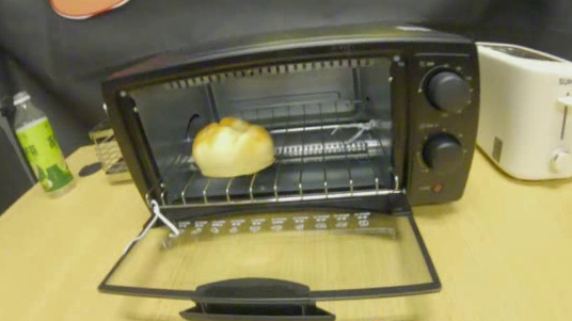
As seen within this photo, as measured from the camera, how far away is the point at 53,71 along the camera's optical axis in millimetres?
636

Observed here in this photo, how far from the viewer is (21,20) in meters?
0.57

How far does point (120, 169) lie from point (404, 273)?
415 millimetres

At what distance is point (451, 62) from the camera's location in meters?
0.24

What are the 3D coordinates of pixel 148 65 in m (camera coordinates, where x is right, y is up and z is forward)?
(-0.126, 0.106, 0.293)

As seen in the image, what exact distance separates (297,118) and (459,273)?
1.072 feet

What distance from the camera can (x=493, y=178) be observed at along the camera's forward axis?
36.2cm

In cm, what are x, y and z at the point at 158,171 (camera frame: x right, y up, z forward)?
(-12.8, -1.0, 32.9)

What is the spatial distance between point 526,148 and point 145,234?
0.44 metres

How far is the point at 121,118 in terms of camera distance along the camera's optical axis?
0.29 m

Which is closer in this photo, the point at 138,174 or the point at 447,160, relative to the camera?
the point at 447,160

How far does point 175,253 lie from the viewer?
0.30 metres

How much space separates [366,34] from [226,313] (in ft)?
0.90

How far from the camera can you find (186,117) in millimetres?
412

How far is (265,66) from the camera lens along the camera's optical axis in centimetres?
26.1

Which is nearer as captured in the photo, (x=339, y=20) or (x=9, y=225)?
(x=9, y=225)

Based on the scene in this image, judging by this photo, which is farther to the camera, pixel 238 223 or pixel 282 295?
pixel 238 223

